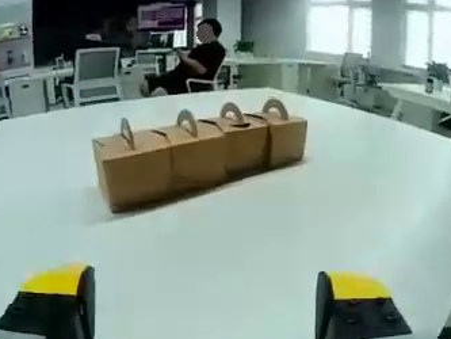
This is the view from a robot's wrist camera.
Does the brown paper box at x=133, y=160 surpass 200 millimetres in width? Return a boolean.
false
Along the viewing direction, how far away is the brown paper box at x=133, y=160? Say it as you would aloud.
three hundred seventy-three millimetres
